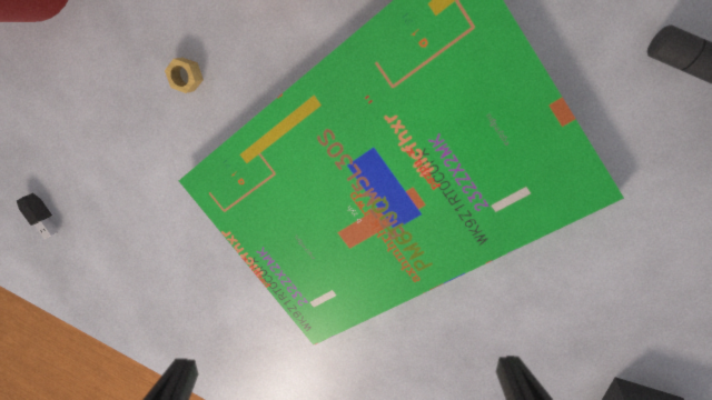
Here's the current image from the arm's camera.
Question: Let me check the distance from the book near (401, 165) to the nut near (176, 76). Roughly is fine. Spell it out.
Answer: Thirteen centimetres.

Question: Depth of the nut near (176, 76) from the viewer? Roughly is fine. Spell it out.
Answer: Twenty-four centimetres.

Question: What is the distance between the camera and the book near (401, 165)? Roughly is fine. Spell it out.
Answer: Twenty-two centimetres.

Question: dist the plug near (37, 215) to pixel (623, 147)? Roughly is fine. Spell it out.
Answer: Thirty-six centimetres.

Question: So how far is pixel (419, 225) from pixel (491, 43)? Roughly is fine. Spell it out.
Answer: Nine centimetres.

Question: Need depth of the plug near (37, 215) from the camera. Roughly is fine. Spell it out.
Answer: Twenty-nine centimetres.

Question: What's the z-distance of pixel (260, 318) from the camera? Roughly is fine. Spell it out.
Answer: Twenty-nine centimetres.

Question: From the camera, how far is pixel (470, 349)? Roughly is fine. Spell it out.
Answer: Twenty-six centimetres.

